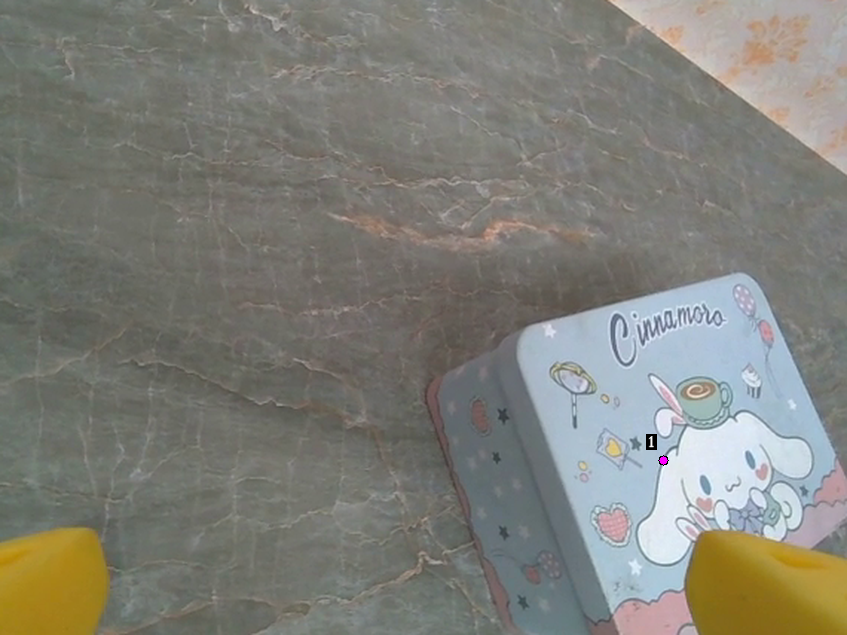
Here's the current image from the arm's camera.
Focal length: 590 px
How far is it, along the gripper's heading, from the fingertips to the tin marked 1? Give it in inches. 4.8 inches more.
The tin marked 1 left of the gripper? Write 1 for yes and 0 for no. 0
